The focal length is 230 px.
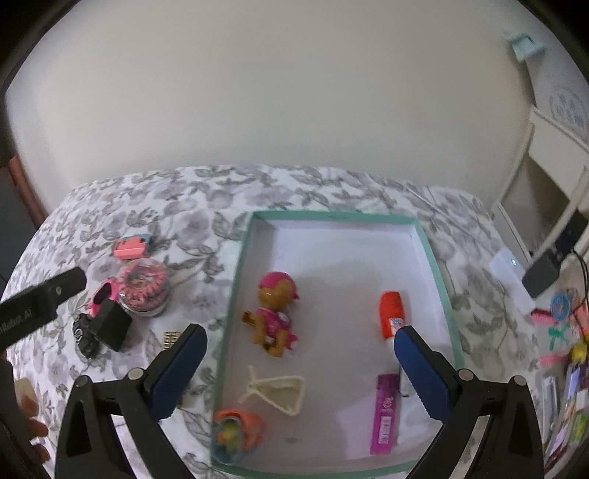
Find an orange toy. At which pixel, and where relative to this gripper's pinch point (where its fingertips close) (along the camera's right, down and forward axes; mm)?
[237, 431], offset (-39, 72, -21)

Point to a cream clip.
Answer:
(280, 387)

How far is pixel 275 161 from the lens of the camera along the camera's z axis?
1.438 ft

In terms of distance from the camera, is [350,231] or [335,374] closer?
[335,374]

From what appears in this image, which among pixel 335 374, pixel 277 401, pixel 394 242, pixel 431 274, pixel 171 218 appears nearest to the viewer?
pixel 277 401

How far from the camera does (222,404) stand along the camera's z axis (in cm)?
17.3

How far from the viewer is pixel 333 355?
0.205 meters

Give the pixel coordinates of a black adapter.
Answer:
[543, 275]

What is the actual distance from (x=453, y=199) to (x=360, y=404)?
42.1 centimetres

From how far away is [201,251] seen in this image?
11.42 inches

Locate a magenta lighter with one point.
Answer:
[385, 413]

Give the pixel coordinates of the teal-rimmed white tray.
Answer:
(440, 273)

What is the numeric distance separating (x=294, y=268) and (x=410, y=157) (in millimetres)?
340

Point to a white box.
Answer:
(506, 264)

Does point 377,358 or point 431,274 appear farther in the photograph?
point 431,274

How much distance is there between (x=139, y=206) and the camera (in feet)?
1.195

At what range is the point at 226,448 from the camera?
102 millimetres

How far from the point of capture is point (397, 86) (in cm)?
29.3

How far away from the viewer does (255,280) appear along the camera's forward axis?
0.259 metres

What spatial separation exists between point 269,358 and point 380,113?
432mm

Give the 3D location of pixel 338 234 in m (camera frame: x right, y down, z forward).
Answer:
(0.054, -0.033, 0.302)

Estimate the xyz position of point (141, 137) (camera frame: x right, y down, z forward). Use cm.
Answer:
(-40.0, -31.1, 41.0)

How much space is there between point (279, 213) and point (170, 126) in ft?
1.243
